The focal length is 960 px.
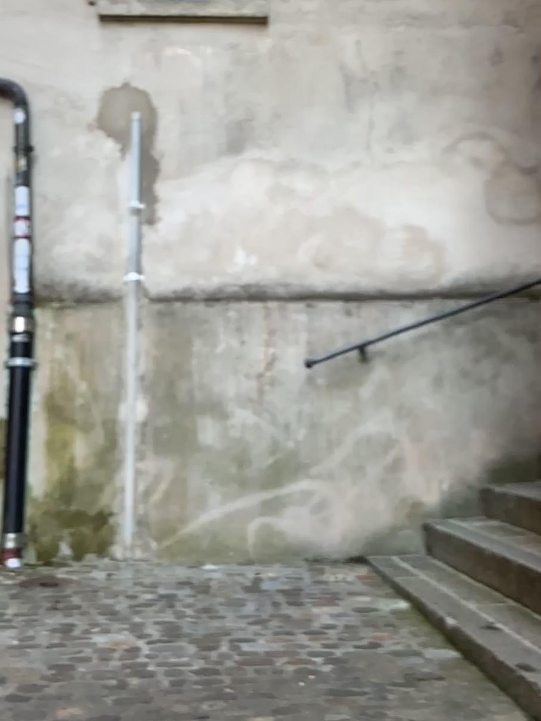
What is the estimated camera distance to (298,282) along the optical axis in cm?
494

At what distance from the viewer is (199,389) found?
4823 millimetres

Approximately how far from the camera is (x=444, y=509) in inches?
185

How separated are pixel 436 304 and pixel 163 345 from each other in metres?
1.41

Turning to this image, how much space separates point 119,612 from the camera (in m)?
3.54

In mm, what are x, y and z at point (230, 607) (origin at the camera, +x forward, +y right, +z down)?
(3614, -148, 920)

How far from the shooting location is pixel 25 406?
4.78 m

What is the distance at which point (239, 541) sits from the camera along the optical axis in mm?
4662

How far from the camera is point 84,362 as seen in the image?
4826 millimetres

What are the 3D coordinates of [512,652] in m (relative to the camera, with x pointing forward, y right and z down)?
(2.82, 0.70, 0.84)

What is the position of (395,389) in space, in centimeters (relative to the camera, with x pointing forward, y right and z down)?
(486, 63, 14)

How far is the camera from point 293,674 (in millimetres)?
2838

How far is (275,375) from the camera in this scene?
4.84 meters

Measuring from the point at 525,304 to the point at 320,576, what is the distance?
183 cm
